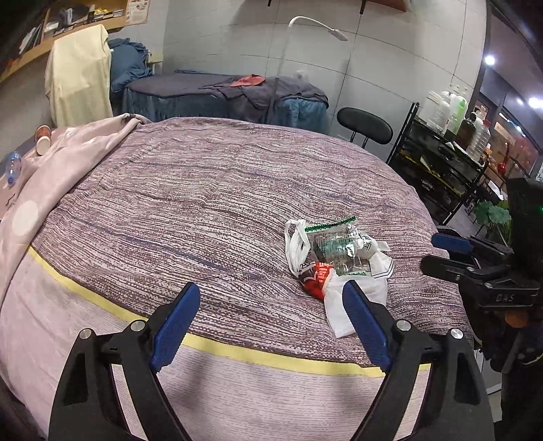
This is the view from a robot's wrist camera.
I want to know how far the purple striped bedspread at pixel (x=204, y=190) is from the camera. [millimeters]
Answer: 262 mm
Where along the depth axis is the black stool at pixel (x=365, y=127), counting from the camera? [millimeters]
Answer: 896 mm
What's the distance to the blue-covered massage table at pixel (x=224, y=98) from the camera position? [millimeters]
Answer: 684 mm
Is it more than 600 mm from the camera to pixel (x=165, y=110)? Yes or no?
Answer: yes
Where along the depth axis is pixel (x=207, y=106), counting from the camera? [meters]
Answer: 0.754 m
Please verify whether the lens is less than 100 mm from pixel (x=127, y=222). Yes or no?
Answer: no
